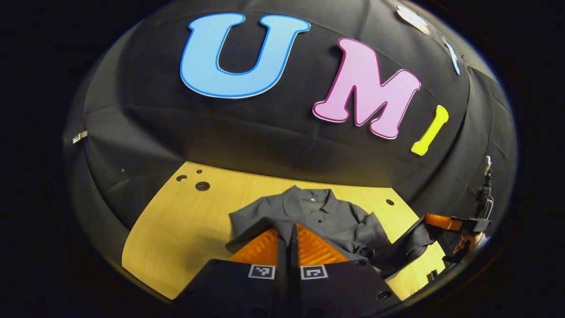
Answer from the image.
<question>Distance of the spot at x=347, y=108 from the lens? No need to be exact. Write numbers in words.</question>
<answer>Thirty-nine centimetres</answer>
<question>Out of the spot at x=325, y=259 and the spot at x=195, y=154, which one is the farther away?</question>
<answer>The spot at x=195, y=154</answer>
<question>In this picture, how far from the camera is the spot at x=413, y=191? No need to be exact. Write numbers in words.</question>
<answer>Sixty-six centimetres</answer>
<question>Would you say the spot at x=285, y=241 lies more than 21 centimetres from where the camera is? (yes/no)</question>
<answer>No</answer>
<question>Give me the range from the camera to the spot at x=375, y=101. No need to be exact. Write numbers in words.</question>
<answer>Thirty-six centimetres</answer>
<question>From this vantage point, how far off is the spot at x=172, y=139? No need to be exact. Write numbers in words.</question>
<answer>Forty-seven centimetres</answer>
<question>Distance from the spot at x=172, y=139 to the spot at x=195, y=154? No need to be exact. Write numbers in words.</question>
<answer>Twelve centimetres</answer>
